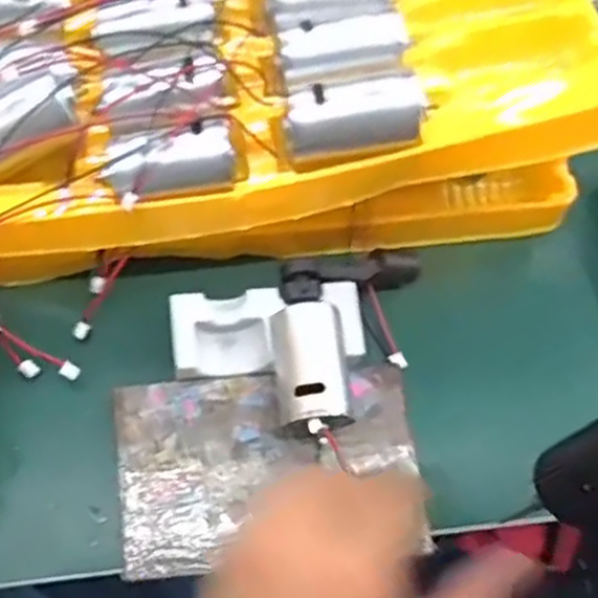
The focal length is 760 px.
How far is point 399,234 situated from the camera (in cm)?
45.1

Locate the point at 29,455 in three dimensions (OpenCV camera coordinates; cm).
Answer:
(-13.9, 8.0, 37.2)

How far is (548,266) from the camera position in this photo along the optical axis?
1.559ft

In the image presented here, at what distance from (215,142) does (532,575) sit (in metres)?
0.23

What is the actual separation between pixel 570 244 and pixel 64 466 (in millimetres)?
308

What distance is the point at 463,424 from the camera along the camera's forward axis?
51.2 centimetres

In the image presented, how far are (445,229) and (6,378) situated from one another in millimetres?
252

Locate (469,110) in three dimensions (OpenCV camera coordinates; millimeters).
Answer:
(74, -82, 391)

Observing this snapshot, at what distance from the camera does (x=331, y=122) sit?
372 mm

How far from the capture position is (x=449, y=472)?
1.694 ft

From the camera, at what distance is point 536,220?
0.46m

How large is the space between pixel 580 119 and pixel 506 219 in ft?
0.26

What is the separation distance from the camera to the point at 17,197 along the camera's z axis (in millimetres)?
368

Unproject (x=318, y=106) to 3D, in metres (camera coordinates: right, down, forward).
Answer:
(0.006, -0.083, 0.369)

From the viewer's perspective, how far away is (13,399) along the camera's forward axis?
0.38 meters

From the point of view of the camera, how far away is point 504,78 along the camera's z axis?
41.9cm
